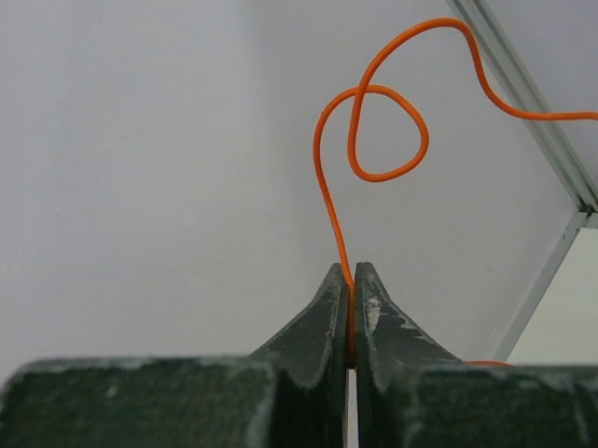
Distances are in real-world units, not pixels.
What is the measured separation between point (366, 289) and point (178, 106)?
388 mm

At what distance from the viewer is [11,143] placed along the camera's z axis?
409mm

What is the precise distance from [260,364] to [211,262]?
1.490 feet

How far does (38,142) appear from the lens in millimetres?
416

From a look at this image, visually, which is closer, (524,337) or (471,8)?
(471,8)

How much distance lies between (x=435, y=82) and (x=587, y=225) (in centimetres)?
34.8

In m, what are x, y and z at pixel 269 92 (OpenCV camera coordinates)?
(-0.029, -0.138, 0.492)

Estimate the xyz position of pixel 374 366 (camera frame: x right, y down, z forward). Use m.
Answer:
(0.012, 0.022, 0.071)

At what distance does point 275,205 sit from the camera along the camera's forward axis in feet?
1.649

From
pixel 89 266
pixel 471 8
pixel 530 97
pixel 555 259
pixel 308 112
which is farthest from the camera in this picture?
pixel 555 259

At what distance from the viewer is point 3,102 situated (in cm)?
40.5

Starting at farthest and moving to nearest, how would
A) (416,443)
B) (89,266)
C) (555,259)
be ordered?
(555,259), (89,266), (416,443)

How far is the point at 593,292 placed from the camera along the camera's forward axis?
0.584 metres

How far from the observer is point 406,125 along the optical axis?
56.4 cm

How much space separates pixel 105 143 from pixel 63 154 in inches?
1.33

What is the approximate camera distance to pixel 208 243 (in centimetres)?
47.8

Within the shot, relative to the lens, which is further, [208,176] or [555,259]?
[555,259]

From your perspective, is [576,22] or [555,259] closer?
[576,22]

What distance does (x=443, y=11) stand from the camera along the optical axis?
0.574m

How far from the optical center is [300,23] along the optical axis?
499 millimetres

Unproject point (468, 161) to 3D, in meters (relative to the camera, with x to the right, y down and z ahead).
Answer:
(0.230, -0.085, 0.608)

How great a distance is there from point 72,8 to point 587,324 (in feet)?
2.176

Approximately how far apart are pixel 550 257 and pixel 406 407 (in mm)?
754
